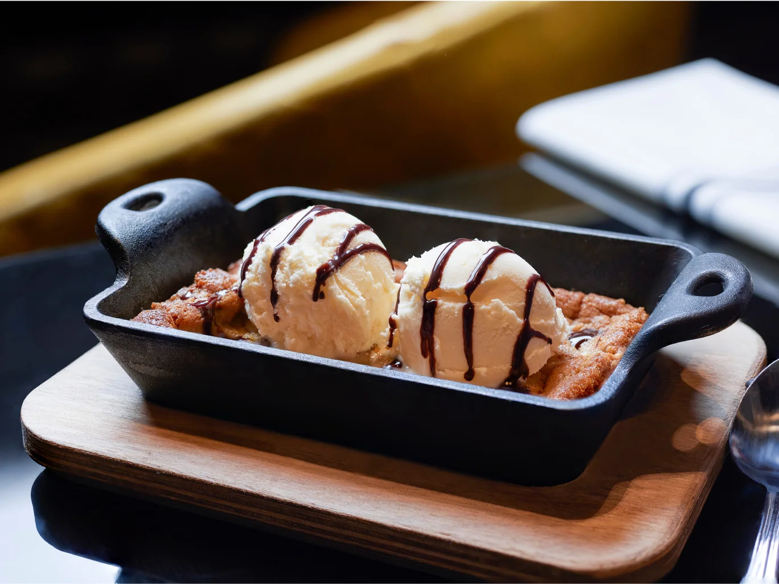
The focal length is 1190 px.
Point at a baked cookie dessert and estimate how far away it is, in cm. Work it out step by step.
Pixel: (406, 310)
Opposite edges: (145, 310), (632, 337)
Apparent span = √((632 - 145)² + (337 - 310)²) = 488 px
Real span ≈ 15.7 cm
Depth = focal length · real span / apparent span = 1190 · 15.7 / 488 = 38.3 cm
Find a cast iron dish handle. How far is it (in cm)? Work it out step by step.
Pixel: (168, 231)
Opposite edges: (101, 242), (235, 220)
Apparent span = √((235 - 101)² + (242 - 220)²) = 136 px
Real span ≈ 4.8 cm
Depth = focal length · real span / apparent span = 1190 · 4.8 / 136 = 42.0 cm
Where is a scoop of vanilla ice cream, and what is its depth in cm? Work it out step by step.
Pixel: (487, 315)
Opposite edges: (398, 304), (566, 328)
Apparent span = √((566 - 398)² + (328 - 304)²) = 170 px
Real span ≈ 5.3 cm
Depth = focal length · real span / apparent span = 1190 · 5.3 / 170 = 37.1 cm
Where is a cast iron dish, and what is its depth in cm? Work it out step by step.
Pixel: (378, 394)
Opposite edges: (84, 310), (729, 324)
Apparent span = √((729 - 84)² + (324 - 310)²) = 645 px
Real span ≈ 19.9 cm
Depth = focal length · real span / apparent span = 1190 · 19.9 / 645 = 36.7 cm
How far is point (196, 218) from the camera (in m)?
0.430
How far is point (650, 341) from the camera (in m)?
0.342
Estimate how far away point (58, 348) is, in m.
0.453
